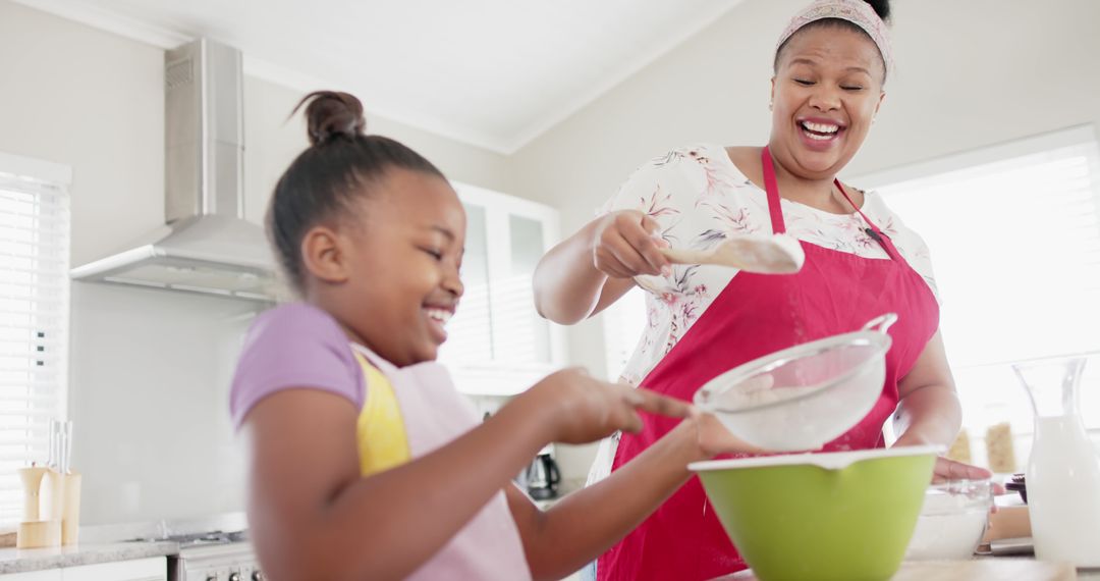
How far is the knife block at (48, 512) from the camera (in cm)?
276.4
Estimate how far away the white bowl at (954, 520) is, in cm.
104.2
